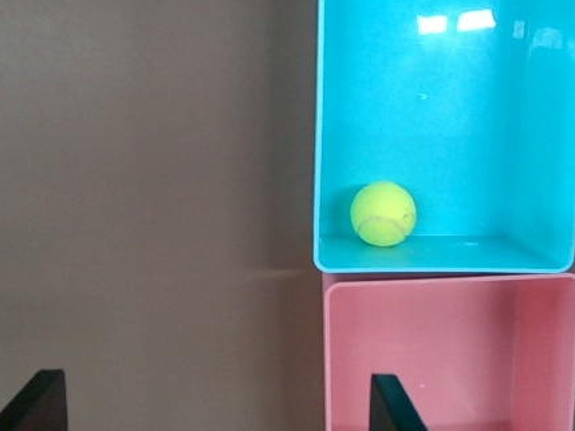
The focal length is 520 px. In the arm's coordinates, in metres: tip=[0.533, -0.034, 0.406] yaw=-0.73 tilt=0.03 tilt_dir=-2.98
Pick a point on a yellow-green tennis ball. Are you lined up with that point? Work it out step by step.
Yellow-green tennis ball: pixel (382, 208)
Where the gripper would land: (250, 200)
Offset right in the image ≈ 0.130 m
Offset up in the image ≈ 0.000 m
Image right, in the arm's axes = (cos(yaw), sin(yaw)) = (cos(-0.73), sin(-0.73)) = (0.745, -0.667)
Image up, in the arm's axes = (-sin(yaw), cos(yaw)) = (0.667, 0.745)
Move = offset right * image right + offset up * image up = 0.130 * (0.745, -0.667) + 0.000 * (0.667, 0.745) = (0.097, -0.087) m
New position = tip + move = (0.533, -0.034) + (0.097, -0.087) = (0.630, -0.121) m
Length of the move = sqrt(0.097^2 + (-0.087)^2) = 0.130 m
Lined up (within 0.02 m)? 0.130 >= 0.02, so no
